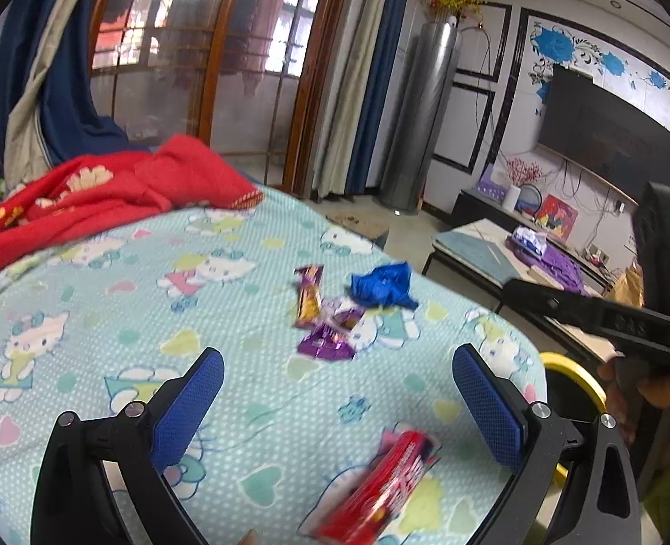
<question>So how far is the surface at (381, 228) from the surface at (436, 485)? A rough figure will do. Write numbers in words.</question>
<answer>one hundred thirty-three centimetres</answer>
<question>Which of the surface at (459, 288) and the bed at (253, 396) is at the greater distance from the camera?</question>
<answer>the surface at (459, 288)</answer>
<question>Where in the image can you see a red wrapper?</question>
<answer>(372, 492)</answer>
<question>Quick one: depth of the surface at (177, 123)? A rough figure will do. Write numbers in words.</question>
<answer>one hundred thirty-three centimetres</answer>
